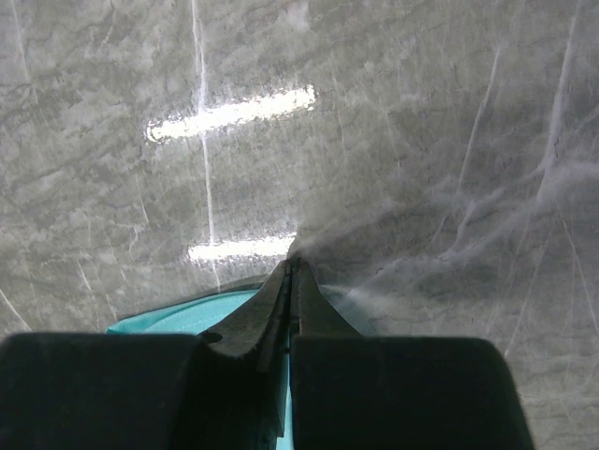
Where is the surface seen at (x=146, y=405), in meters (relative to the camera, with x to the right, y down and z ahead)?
(-0.013, 0.015, 0.030)

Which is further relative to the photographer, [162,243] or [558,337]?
[162,243]

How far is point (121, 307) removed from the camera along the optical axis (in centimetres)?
18.6

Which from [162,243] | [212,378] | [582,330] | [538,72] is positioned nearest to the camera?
[212,378]

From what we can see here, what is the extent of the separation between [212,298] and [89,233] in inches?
2.61

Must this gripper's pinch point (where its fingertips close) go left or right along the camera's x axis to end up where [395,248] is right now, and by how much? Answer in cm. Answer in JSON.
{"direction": "right", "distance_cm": 3.8}

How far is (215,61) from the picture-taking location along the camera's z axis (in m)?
0.13

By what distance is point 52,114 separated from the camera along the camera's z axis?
15.1 centimetres

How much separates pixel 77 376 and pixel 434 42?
0.12 meters

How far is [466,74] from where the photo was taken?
0.11 metres

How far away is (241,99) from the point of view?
130 mm

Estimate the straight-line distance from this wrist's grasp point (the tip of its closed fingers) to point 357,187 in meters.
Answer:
0.04

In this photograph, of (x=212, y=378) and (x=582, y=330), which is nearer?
(x=212, y=378)

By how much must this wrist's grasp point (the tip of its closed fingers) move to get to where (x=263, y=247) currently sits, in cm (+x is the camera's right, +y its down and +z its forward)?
(-1.2, -0.9, 0.2)

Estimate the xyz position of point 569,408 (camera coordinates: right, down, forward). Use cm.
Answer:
(10.6, 7.4, 14.6)

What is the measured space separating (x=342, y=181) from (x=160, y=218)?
0.266ft

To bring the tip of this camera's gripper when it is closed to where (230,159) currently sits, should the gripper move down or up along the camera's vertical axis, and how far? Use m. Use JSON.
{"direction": "up", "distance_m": 0.042}

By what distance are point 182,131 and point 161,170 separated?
0.064ft

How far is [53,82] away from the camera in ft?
0.48

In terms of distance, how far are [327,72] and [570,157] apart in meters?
0.08

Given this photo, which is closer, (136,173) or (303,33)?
(303,33)

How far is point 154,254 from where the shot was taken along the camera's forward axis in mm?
167

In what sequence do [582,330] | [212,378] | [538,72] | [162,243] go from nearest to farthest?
[212,378] < [538,72] < [582,330] < [162,243]

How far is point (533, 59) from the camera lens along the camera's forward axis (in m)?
0.10

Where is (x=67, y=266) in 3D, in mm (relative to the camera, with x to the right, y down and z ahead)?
(-121, 22, 184)

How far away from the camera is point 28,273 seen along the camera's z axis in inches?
7.61
